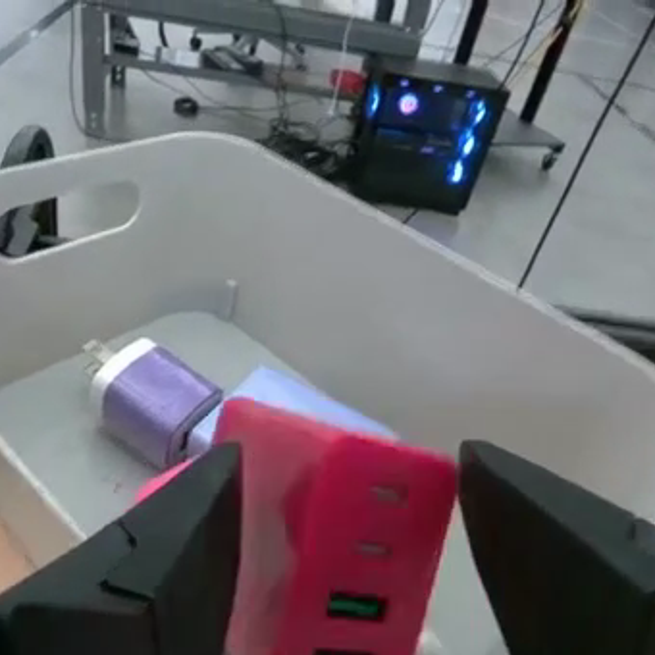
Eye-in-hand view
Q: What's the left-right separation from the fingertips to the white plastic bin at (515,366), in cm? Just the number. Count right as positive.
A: +6
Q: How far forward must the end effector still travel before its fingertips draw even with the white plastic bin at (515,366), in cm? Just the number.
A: 9
